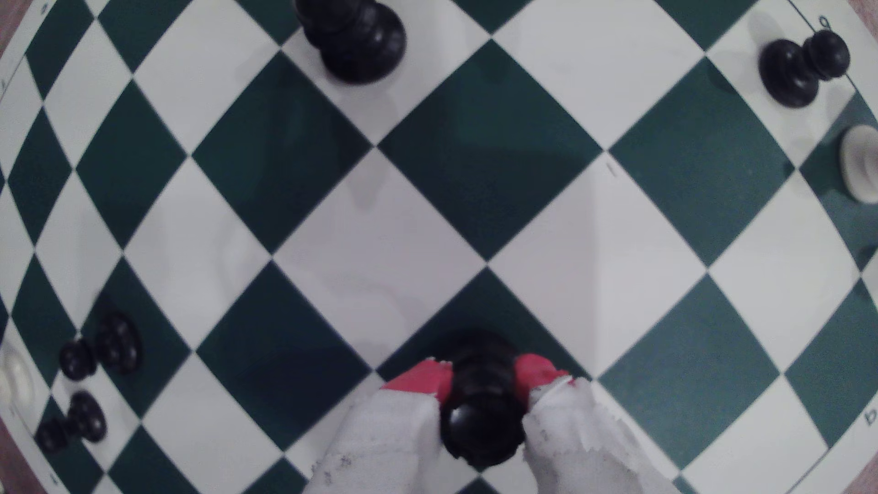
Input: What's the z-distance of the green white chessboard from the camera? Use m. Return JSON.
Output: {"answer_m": 0.133}
